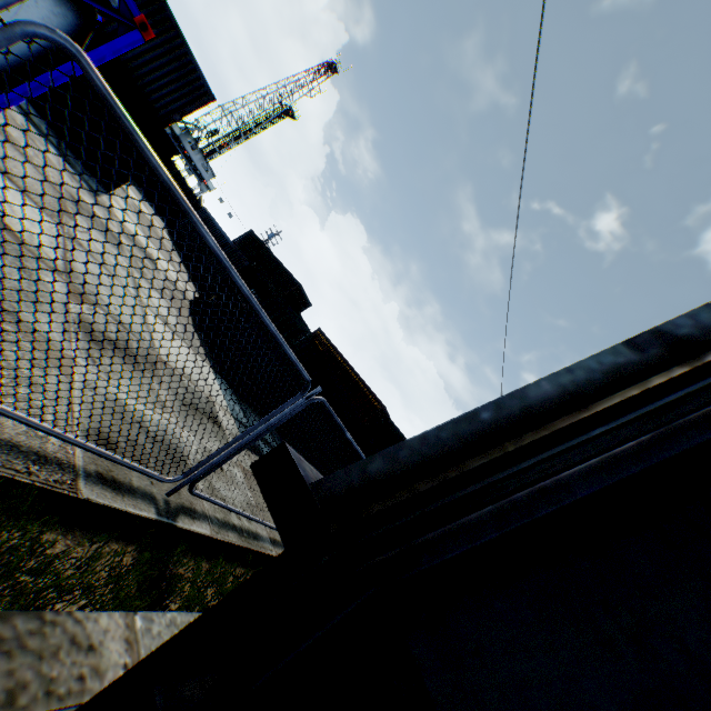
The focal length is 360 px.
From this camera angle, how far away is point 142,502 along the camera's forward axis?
3754 millimetres

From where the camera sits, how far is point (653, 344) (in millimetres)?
794

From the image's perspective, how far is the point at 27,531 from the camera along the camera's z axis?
2.59m

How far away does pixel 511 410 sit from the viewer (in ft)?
2.61

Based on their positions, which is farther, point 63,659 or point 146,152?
point 146,152

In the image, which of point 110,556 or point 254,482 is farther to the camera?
point 254,482

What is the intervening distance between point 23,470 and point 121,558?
1140 millimetres

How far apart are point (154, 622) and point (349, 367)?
102 ft

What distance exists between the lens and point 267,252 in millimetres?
34031

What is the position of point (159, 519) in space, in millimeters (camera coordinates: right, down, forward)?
(-2113, 1765, 3830)

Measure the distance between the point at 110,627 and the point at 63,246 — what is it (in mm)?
6560

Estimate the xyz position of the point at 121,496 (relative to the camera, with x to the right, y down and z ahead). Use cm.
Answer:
(-232, 139, 353)

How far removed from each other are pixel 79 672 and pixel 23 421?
6.44 ft

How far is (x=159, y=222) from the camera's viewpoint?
22375 mm

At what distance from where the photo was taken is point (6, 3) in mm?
1599

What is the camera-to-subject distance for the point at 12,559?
7.64 feet

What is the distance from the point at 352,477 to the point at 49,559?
294 cm

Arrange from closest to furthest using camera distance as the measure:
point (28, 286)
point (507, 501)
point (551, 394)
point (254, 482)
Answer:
point (551, 394) < point (507, 501) < point (28, 286) < point (254, 482)

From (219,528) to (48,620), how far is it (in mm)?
3384

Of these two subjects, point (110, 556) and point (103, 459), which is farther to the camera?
point (103, 459)

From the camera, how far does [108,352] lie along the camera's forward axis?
17.0ft

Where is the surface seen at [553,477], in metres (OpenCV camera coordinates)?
(0.52, 0.32, 0.92)

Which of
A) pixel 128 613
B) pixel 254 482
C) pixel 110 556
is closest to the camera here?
pixel 128 613
